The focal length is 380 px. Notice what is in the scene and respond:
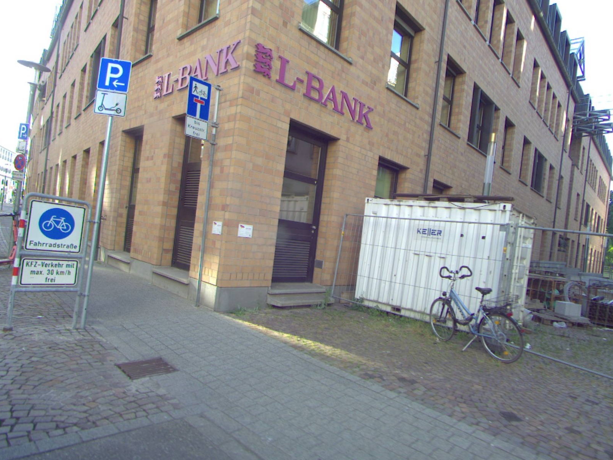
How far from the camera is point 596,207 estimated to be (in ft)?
127

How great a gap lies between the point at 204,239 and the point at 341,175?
338 centimetres

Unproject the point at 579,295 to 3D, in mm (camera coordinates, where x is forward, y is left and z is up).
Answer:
(11586, -8661, -1992)

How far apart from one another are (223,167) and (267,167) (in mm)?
784

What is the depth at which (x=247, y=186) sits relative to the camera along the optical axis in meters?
6.71

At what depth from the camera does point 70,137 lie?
725 inches

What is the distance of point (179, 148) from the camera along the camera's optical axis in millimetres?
8571

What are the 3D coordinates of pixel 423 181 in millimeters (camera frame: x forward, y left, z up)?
(11002, -3446, 1374)

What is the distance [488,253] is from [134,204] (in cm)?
913

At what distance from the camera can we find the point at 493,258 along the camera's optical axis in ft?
21.4

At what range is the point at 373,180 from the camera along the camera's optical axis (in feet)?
30.5

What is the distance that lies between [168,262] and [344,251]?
3.95 metres

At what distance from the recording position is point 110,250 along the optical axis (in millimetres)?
10549

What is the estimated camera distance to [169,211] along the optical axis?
27.9ft

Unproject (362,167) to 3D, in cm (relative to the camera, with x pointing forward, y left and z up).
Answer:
(893, -132, 141)

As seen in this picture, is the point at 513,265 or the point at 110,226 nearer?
the point at 513,265

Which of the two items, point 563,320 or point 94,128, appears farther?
point 94,128

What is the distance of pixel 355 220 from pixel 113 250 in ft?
22.0

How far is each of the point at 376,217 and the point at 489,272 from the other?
2.55 metres

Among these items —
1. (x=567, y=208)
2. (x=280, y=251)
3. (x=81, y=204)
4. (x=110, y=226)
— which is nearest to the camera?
(x=280, y=251)

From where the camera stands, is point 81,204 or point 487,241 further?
point 81,204

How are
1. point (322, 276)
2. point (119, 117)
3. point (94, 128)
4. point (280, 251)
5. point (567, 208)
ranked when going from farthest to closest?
point (567, 208) > point (94, 128) > point (322, 276) > point (280, 251) > point (119, 117)

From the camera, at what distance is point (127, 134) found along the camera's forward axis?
1063 cm
